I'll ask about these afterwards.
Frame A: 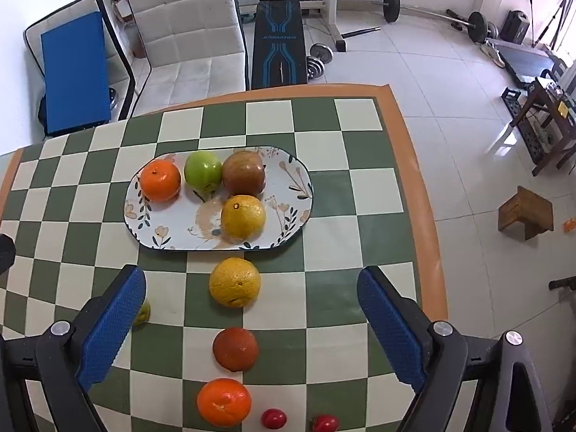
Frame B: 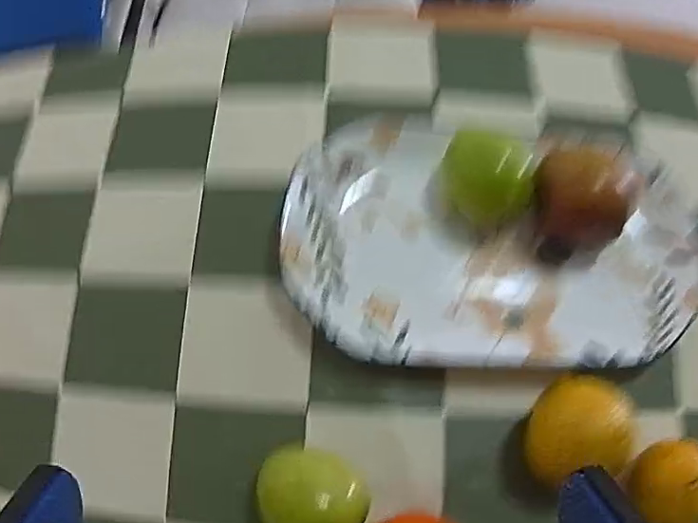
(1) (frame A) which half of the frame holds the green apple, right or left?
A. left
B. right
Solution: A. left
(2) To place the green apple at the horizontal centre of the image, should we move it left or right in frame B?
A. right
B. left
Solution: B. left
